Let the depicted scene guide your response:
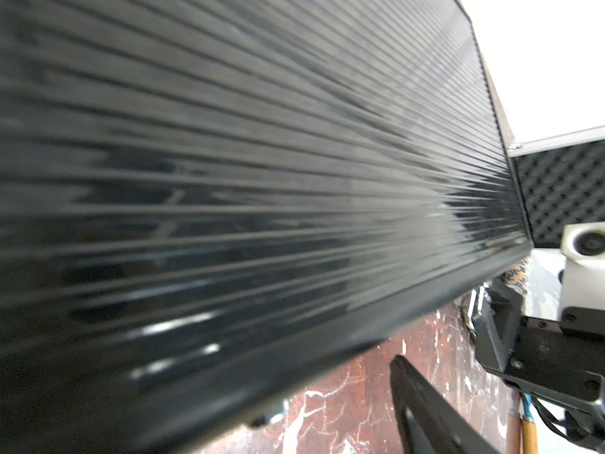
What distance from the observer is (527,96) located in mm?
606

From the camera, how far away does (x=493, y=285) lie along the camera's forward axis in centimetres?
20.6

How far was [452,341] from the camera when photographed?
321 mm

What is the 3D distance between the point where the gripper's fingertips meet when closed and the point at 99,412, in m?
0.06

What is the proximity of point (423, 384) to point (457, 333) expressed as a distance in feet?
1.03

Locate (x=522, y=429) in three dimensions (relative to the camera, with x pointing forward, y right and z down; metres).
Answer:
(0.529, 0.445, 0.384)

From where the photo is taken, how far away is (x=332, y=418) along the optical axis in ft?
0.57

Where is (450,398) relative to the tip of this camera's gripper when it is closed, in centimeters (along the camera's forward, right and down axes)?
(21.2, 17.8, 14.0)

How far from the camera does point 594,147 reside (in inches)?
14.51

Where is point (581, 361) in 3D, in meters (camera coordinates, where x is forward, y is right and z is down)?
(0.184, 0.195, 0.088)

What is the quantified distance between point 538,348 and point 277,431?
20.8cm

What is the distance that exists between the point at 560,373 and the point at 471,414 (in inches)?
8.68

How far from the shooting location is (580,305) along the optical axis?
21.4cm

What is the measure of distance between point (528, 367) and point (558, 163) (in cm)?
35.8

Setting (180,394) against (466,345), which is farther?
(466,345)

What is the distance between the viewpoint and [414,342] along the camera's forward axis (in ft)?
0.84

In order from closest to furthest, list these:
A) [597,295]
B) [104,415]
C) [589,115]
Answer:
[104,415]
[597,295]
[589,115]

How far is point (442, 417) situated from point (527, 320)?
22.9 centimetres

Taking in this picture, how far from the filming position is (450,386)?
310 mm

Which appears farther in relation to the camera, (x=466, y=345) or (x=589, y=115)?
(x=589, y=115)

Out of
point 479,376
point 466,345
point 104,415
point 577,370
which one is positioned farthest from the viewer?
point 479,376

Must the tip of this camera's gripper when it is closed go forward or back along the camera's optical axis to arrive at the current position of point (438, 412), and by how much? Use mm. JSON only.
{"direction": "back", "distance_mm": 27}

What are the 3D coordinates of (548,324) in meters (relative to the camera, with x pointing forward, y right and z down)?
(0.215, 0.201, 0.075)

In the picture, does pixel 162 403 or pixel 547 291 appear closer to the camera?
pixel 162 403

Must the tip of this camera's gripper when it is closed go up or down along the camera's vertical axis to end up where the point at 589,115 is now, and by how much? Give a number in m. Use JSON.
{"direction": "up", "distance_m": 0.298}

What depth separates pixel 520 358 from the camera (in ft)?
0.68

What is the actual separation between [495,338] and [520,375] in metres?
0.03
